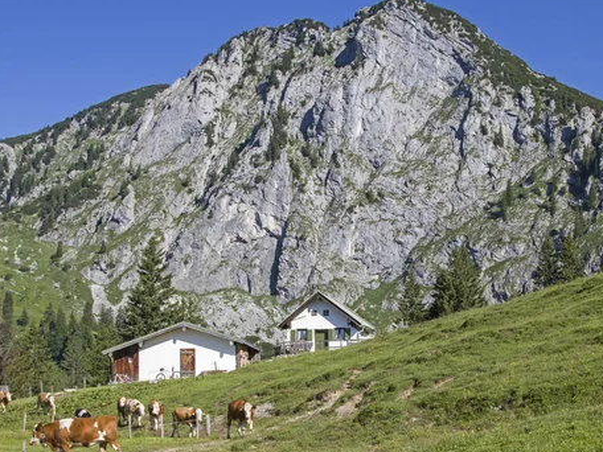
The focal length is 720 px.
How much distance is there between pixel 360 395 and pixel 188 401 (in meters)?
17.7

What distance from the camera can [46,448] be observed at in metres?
39.5

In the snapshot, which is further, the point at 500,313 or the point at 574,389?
the point at 500,313

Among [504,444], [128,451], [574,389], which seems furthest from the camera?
[128,451]

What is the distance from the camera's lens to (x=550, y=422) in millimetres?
23806

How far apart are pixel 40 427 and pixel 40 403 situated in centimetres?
2631

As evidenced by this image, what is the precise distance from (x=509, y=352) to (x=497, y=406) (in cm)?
1154

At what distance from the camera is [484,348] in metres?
42.8

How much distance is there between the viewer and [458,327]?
54.8 m

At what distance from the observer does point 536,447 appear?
20645 mm

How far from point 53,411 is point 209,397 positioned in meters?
11.3

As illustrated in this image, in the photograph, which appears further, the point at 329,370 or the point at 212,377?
the point at 212,377

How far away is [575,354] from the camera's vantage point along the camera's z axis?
34220 mm

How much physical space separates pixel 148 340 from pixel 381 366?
117 feet

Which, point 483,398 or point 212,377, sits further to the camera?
point 212,377

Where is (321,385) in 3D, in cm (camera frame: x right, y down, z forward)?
(134, 1036, 4674)

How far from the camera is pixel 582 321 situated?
141ft

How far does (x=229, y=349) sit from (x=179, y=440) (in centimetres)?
3710

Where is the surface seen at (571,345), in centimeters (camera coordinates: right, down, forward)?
(1414, 626, 3712)

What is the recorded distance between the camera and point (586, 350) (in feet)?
113

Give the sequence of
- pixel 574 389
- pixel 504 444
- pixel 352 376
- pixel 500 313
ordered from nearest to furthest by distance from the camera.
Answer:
pixel 504 444 < pixel 574 389 < pixel 352 376 < pixel 500 313

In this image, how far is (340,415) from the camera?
37.4 m

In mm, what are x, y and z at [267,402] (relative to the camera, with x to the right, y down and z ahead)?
(-2159, 11363, 46408)
